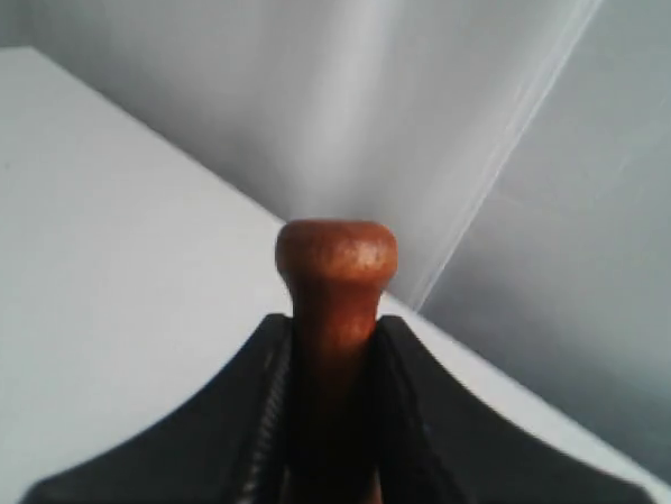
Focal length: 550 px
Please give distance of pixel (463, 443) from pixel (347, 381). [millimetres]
24 millimetres.
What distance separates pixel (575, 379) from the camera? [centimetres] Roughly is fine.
64 centimetres.
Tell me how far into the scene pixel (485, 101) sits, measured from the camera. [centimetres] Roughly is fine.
57 centimetres.
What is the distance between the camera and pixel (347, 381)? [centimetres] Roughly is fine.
9 centimetres.
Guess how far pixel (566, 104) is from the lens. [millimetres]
534 millimetres.
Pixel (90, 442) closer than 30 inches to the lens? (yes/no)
Yes.
